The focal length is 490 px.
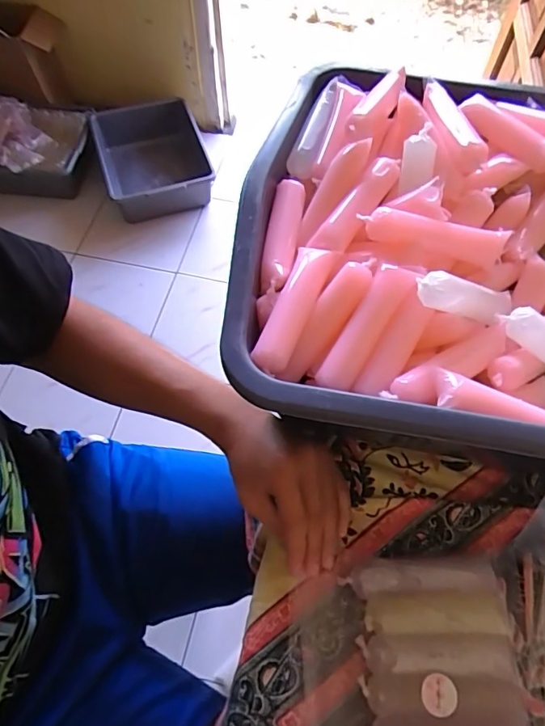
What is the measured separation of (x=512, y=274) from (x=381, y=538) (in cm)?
24.9

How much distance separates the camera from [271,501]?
383 millimetres

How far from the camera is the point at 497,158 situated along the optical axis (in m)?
0.43

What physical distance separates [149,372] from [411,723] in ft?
1.10

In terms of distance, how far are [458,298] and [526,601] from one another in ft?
0.82

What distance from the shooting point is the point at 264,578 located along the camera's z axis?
39.4cm

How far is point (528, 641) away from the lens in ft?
1.23

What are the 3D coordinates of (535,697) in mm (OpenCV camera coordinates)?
(193, 245, 357)

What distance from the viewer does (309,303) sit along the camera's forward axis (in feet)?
1.20

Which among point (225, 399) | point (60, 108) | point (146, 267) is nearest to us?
point (225, 399)

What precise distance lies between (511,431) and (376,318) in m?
0.12

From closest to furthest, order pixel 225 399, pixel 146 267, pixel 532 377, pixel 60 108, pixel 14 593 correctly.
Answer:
pixel 14 593 → pixel 532 377 → pixel 225 399 → pixel 146 267 → pixel 60 108

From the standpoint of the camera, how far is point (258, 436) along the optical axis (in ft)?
1.30

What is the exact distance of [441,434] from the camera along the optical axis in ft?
1.01

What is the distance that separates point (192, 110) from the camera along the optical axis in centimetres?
169.0

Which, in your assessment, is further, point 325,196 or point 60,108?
point 60,108

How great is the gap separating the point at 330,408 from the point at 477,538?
0.686ft

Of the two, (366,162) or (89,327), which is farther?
(89,327)

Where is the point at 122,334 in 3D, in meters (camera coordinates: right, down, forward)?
(-0.143, -0.027, 0.464)

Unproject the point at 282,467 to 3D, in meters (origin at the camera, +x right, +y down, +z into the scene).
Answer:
(0.007, 0.077, 0.361)

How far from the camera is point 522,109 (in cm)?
44.8

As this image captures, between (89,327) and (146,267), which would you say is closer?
(89,327)

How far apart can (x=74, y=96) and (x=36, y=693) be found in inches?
68.69
